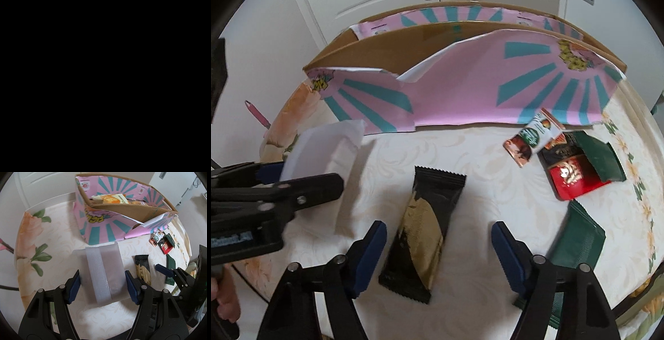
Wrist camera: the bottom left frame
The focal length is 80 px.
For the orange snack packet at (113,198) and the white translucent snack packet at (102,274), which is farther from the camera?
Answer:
the orange snack packet
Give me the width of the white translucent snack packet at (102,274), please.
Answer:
6.1 centimeters
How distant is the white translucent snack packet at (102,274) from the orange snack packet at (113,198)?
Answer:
17.7 centimeters
